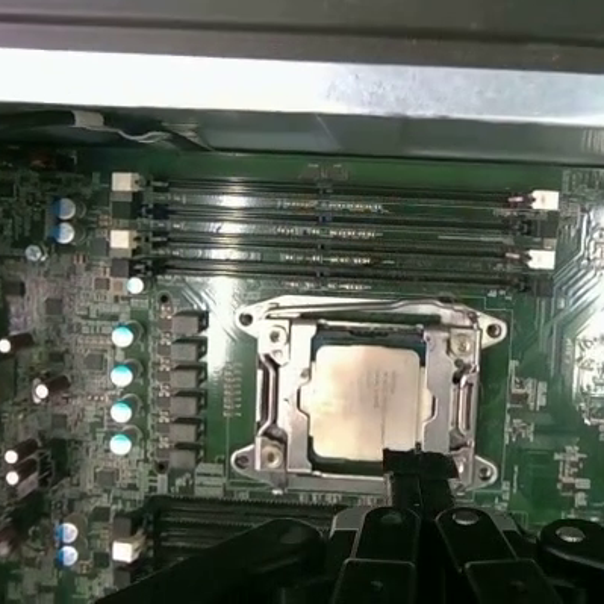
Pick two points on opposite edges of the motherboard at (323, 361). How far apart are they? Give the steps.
Actual size ≈ 14.2 cm
Endpoints: (323, 158), (323, 526)
Apparent size = 526 - 158 = 368 px
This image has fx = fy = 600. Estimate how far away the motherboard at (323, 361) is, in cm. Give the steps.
Depth = focal length × actual size / apparent size = 600 × 14.2 / 368 = 23.2 cm
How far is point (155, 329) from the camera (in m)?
0.23
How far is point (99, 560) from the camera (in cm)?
23.8
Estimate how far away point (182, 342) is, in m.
0.23
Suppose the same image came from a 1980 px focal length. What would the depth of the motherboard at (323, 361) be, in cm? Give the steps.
Depth = focal length × actual size / apparent size = 1980 × 14.2 / 368 = 76.4 cm
